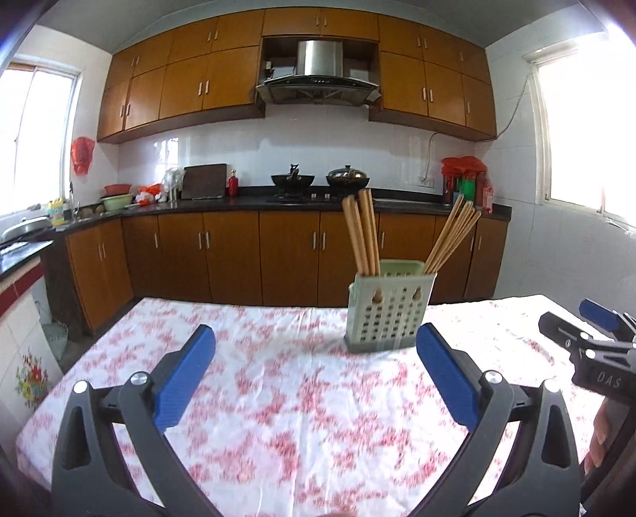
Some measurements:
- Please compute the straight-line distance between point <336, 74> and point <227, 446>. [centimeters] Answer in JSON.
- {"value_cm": 202.9}
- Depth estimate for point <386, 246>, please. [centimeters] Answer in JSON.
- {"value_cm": 157.4}
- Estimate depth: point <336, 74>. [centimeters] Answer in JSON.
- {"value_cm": 144.1}
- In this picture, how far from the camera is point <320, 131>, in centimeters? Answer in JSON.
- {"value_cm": 186.5}
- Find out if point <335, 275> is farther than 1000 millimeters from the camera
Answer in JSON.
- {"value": true}
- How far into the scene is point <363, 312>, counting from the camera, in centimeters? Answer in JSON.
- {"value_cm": 35.9}
